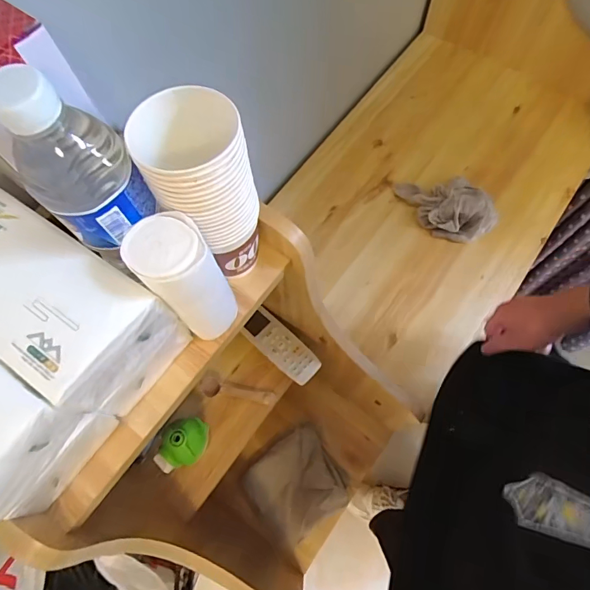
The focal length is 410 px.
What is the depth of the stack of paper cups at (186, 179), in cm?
32.7
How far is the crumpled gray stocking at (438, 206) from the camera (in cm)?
78.1
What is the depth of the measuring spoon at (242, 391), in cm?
59.8
